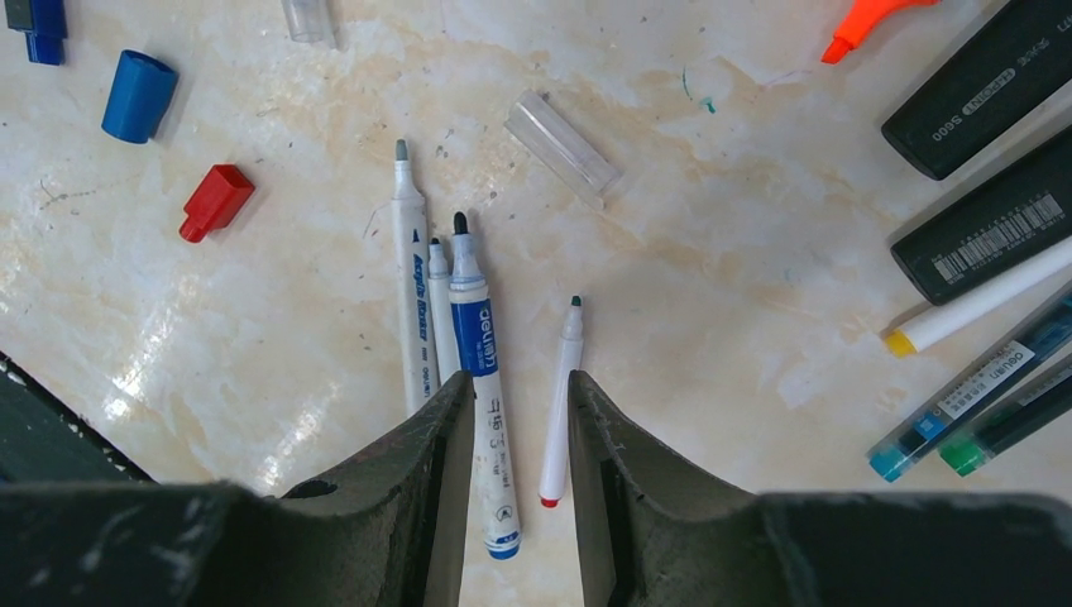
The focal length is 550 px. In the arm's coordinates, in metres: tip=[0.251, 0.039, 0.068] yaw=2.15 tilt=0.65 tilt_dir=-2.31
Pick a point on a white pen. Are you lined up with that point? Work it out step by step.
White pen: pixel (570, 342)
Where the gripper would land if lowered vertically: (553, 325)
Offset right in the picture ≈ 0.008 m
Offset up in the picture ≈ -0.005 m
Picture right, in the arm's axes = (cos(yaw), sin(yaw)) = (cos(2.15), sin(2.15)) = (-0.547, 0.837)
Picture up, in the arm's axes = (-sin(yaw), cos(yaw)) = (-0.837, -0.547)
Move = offset right × picture right + offset up × picture up = 0.008 × (-0.547, 0.837) + (-0.005) × (-0.837, -0.547) = (0.000, 0.009) m
Goal = tip + move = (0.251, 0.039) + (0.000, 0.009) = (0.251, 0.048) m
Distance to move = √(0.000² + 0.009²) = 0.009 m
Lined up (within 0.02 m)? 0.009 < 0.02, so yes
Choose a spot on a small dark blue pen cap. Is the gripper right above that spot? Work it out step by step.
Small dark blue pen cap: pixel (143, 85)
Where the gripper would land if lowered vertically: (553, 325)
Offset right in the picture ≈ -0.152 m
Offset up in the picture ≈ 0.086 m
Picture right, in the arm's axes = (cos(yaw), sin(yaw)) = (cos(2.15), sin(2.15)) = (-0.547, 0.837)
Picture up, in the arm's axes = (-sin(yaw), cos(yaw)) = (-0.837, -0.547)
Move = offset right × picture right + offset up × picture up = -0.152 × (-0.547, 0.837) + 0.086 × (-0.837, -0.547) = (0.011, -0.174) m
Goal = tip + move = (0.251, 0.039) + (0.011, -0.174) = (0.262, -0.135) m
Distance to move = √(0.011² + (-0.174)²) = 0.174 m
Lined up (within 0.02 m)? 0.174 ≥ 0.02, so no
